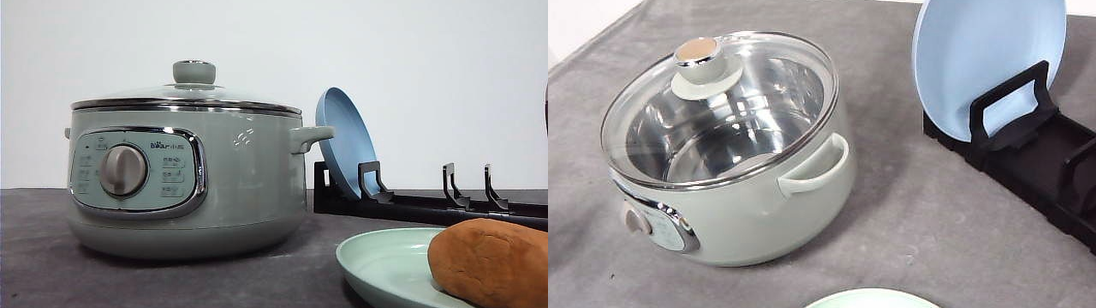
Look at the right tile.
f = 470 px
1. Determine the physical width of the steamer @ [754, 209].
(1) 22.5 cm
(2) 44.9 cm
(3) 31.8 cm
1
2. I'd like to know which is nearer the camera: the blue plate @ [986, 42] or the steamer @ [754, 209].
(1) the steamer
(2) the blue plate
1
